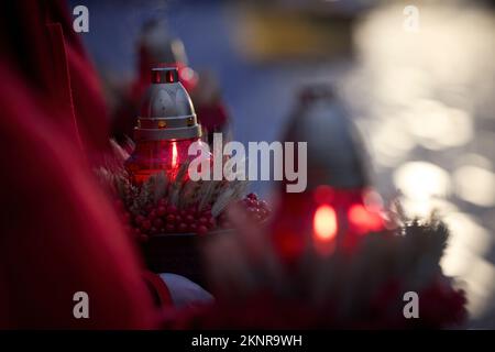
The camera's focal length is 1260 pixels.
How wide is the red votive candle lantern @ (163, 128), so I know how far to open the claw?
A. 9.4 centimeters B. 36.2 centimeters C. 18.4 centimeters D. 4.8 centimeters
A. 9.4 centimeters
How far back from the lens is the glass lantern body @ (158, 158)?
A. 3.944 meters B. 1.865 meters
B. 1.865 meters
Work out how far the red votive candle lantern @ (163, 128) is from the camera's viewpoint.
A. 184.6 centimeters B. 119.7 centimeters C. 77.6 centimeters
A. 184.6 centimeters
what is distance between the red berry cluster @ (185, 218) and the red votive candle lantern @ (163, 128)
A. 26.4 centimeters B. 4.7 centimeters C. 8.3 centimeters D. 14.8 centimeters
D. 14.8 centimeters
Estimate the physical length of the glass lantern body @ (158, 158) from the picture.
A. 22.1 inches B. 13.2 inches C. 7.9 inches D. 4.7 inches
D. 4.7 inches
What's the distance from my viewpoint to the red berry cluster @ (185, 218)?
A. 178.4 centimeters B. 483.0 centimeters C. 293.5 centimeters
A. 178.4 centimeters
